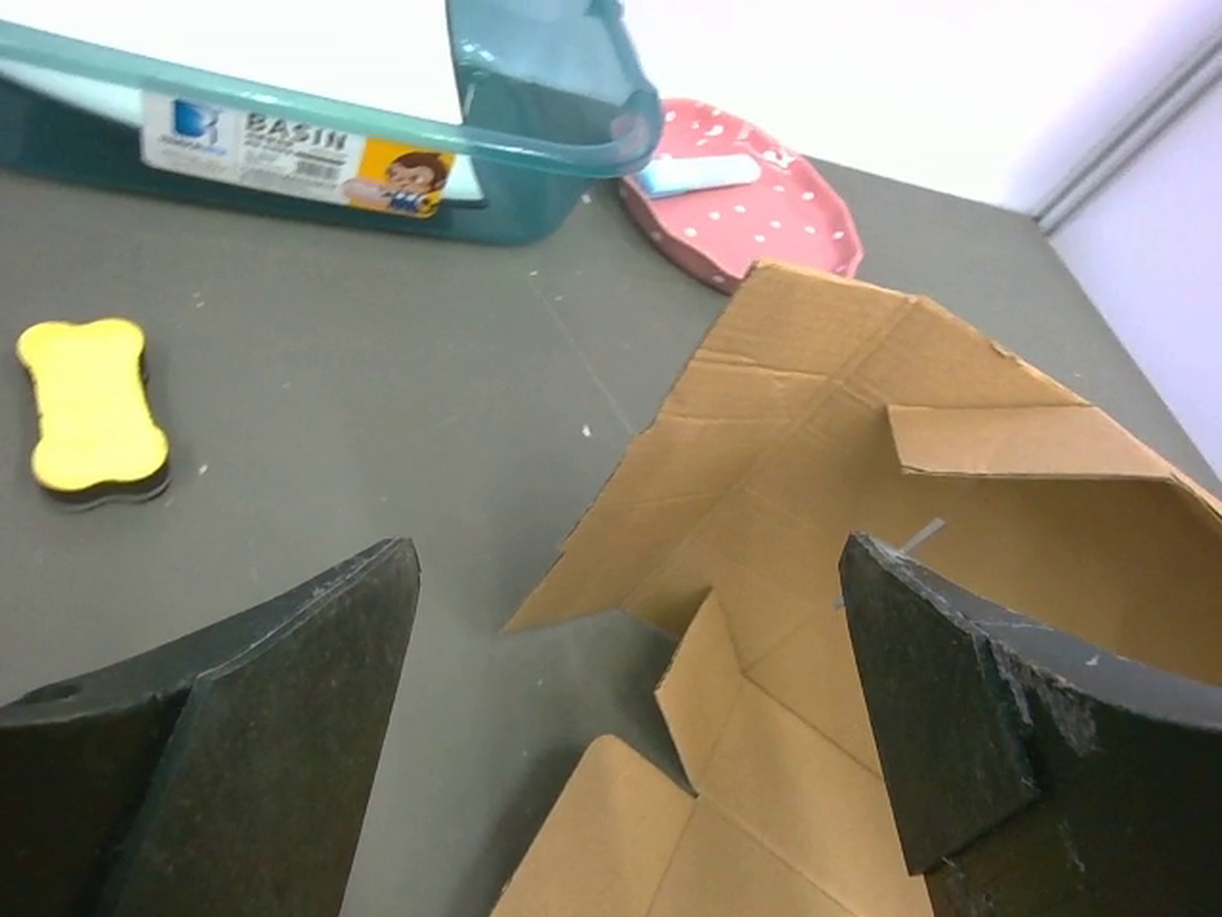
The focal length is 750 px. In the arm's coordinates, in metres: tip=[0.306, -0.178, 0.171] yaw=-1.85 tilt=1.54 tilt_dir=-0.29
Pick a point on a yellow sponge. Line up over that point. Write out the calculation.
Yellow sponge: at (100, 449)
Going straight down, the gripper lands at: (447, 763)
Gap right in the image ≈ -0.139 m
Gap up in the image ≈ 0.081 m
Image right, in the arm's axes = (cos(yaw), sin(yaw)) = (cos(-1.85), sin(-1.85)) = (-0.276, -0.961)
Image up, in the arm's axes = (-sin(yaw), cos(yaw)) = (0.961, -0.276)
Move = gap right × image right + gap up × image up = -0.139 × (-0.276, -0.961) + 0.081 × (0.961, -0.276) = (0.116, 0.111) m
Target = tip + move = (0.306, -0.178) + (0.116, 0.111) = (0.422, -0.067) m
Distance to move = √(0.116² + 0.111²) = 0.161 m
Lined up before moving (within 0.02 m)? 0.161 ≥ 0.02, so no
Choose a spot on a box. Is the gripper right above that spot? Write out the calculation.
Box: at (837, 409)
Going straight down, the gripper lands at: (447, 763)
Gap right in the image ≈ 0.077 m
Gap up in the image ≈ 0.079 m
Image right, in the arm's axes = (cos(yaw), sin(yaw)) = (cos(-1.85), sin(-1.85)) = (-0.276, -0.961)
Image up, in the arm's axes = (-sin(yaw), cos(yaw)) = (0.961, -0.276)
Move = gap right × image right + gap up × image up = 0.077 × (-0.276, -0.961) + 0.079 × (0.961, -0.276) = (0.055, -0.096) m
Target = tip + move = (0.306, -0.178) + (0.055, -0.096) = (0.361, -0.274) m
Distance to move = √(0.055² + (-0.096)²) = 0.111 m
Lined up (within 0.02 m)? 0.111 ≥ 0.02, so no
